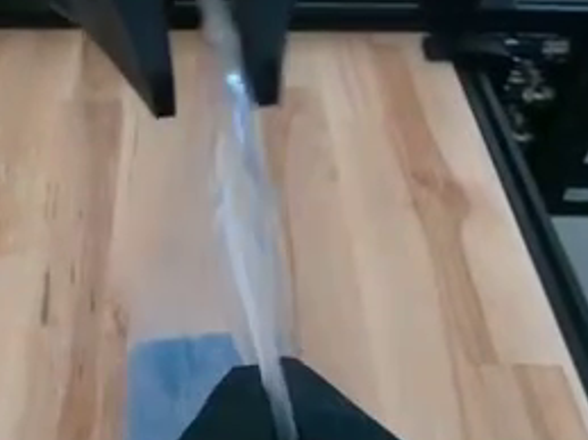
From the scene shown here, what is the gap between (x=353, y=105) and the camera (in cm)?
50.8

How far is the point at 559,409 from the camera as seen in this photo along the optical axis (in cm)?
35.0

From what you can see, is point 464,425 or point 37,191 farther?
point 37,191

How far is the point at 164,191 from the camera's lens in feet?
1.41

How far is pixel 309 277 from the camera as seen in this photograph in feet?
1.29

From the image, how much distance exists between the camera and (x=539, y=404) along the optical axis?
350 millimetres

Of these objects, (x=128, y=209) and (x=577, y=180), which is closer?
(x=128, y=209)

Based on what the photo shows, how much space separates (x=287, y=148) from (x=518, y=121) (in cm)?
25.4

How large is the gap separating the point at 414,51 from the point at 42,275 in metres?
0.33

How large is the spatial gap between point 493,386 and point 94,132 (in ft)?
0.92

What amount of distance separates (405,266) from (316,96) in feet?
0.52

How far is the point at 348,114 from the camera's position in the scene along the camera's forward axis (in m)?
0.50

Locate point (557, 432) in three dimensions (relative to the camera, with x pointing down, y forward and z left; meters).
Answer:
(0.096, 0.341, -0.117)

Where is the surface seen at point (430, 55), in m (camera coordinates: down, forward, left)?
(-0.118, 0.556, -0.096)

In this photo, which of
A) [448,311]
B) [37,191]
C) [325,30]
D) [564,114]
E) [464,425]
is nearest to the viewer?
[464,425]

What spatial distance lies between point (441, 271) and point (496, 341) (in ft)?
0.16

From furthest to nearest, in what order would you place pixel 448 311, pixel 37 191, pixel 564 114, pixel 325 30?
pixel 564 114 > pixel 325 30 > pixel 37 191 > pixel 448 311

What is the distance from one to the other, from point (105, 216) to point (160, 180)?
1.71 inches

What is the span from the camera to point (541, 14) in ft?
1.89

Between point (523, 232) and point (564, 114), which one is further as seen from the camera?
point (564, 114)

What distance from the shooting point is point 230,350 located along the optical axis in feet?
1.16

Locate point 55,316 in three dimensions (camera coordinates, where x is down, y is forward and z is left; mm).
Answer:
(48, 356, 120)

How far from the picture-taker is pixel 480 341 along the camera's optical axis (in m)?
0.37
